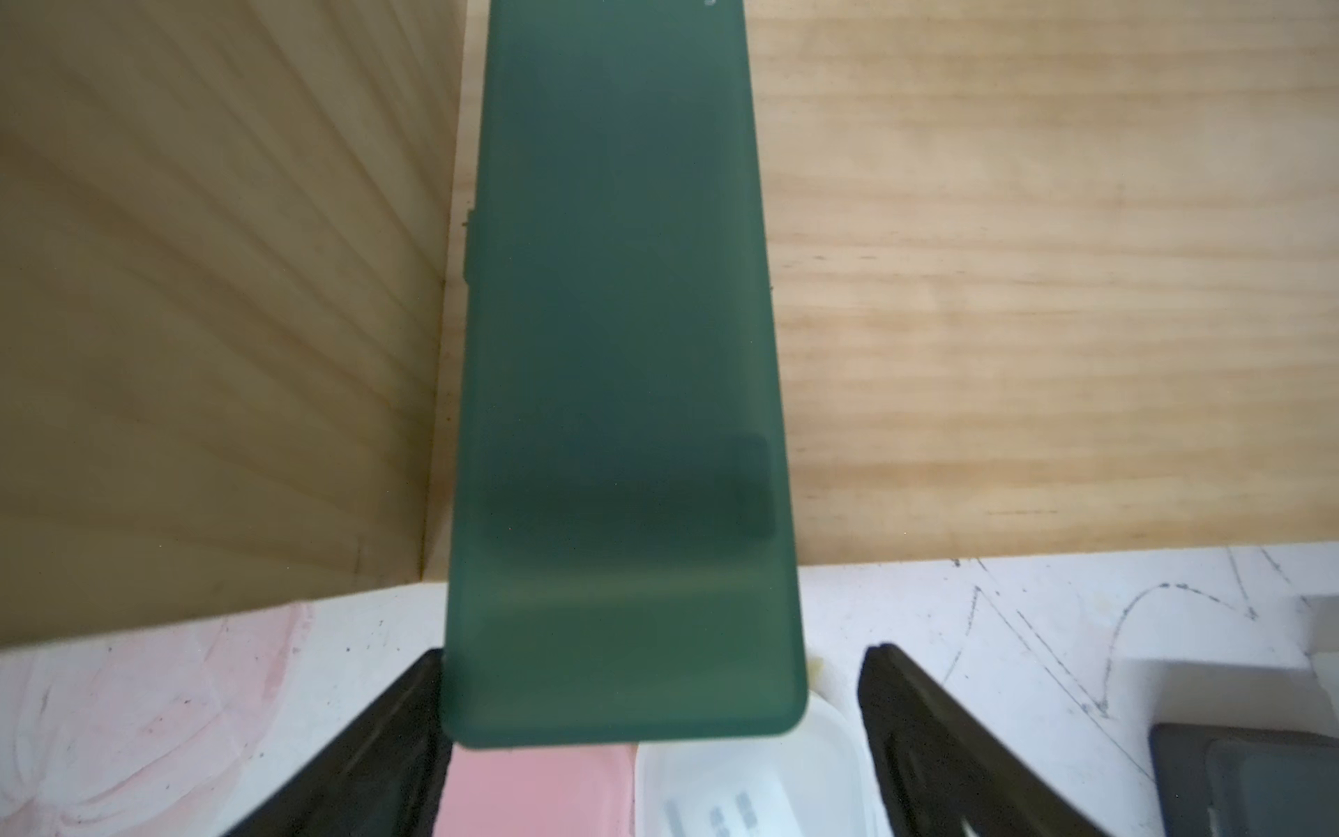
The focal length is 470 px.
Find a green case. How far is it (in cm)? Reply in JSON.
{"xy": [625, 602], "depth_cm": 9.0}
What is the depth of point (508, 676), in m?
0.09
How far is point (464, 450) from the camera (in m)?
0.10
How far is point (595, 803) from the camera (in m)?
0.15
